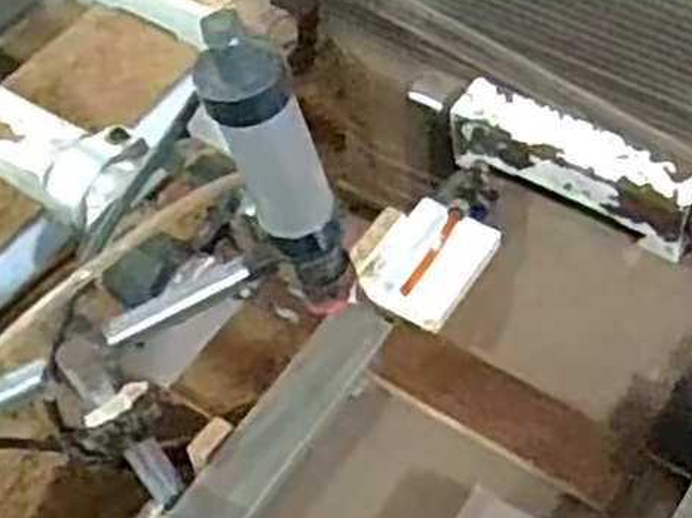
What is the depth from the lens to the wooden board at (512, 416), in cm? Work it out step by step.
Edge pixels: (387, 337), (623, 482)
Physical size across the view ≈ 19.3 cm
Size in pixels = √((623 − 387)² + (482 − 337)²) = 277 px
Focal length ≈ 1070 px
Distance from the camera = focal length × physical size ÷ size in pixels = 1070 × 19.3 ÷ 277 = 74.6 cm
